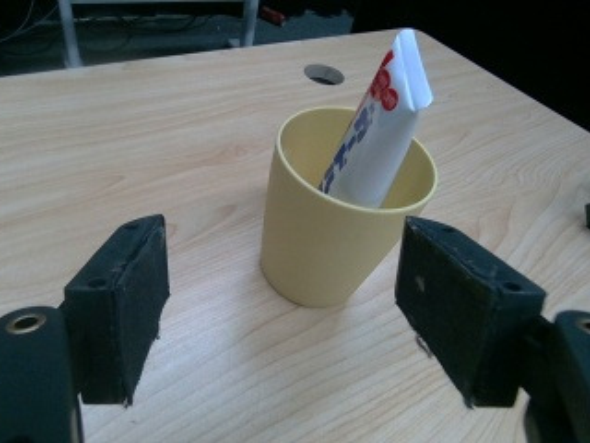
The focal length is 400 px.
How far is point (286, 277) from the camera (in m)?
0.24
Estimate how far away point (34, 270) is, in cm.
25.0
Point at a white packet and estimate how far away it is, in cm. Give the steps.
Position in the image: (364, 170)
Endpoints: (347, 201), (419, 56)
Size in pixels = √((419 − 347)² + (201 − 56)²) = 162 px
True size ≈ 6.7 cm
Depth = focal length × true size ÷ size in pixels = 400 × 6.7 ÷ 162 = 16.5 cm
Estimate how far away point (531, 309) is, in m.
0.07
